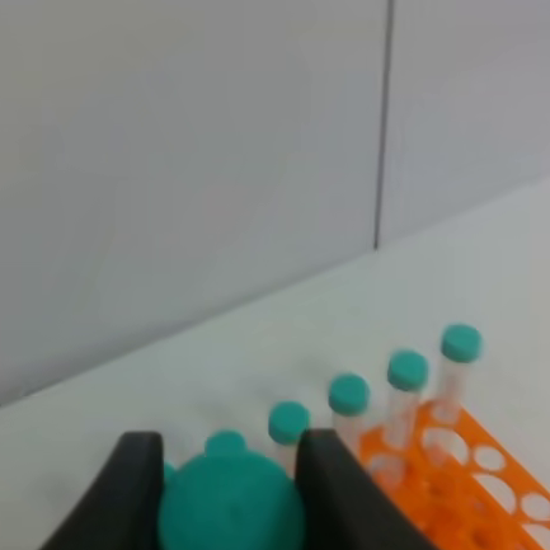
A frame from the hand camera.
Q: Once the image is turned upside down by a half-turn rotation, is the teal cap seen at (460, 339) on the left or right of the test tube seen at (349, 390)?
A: left
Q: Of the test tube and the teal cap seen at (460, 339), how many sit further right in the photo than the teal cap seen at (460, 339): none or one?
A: none
